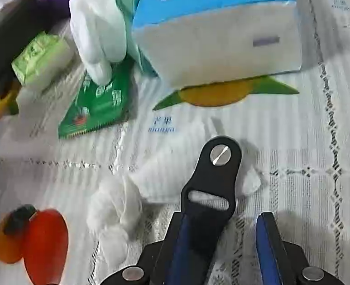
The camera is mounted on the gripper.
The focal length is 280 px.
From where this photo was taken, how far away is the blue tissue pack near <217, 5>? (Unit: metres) 0.126 metres.
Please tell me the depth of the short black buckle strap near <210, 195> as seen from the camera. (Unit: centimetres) 13.1 centimetres.
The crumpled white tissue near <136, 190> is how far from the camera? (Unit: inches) 5.5 inches.
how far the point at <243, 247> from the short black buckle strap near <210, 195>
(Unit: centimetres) 2.9 centimetres.
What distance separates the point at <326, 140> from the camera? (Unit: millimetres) 128 millimetres.
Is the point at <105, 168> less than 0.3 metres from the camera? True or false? True.
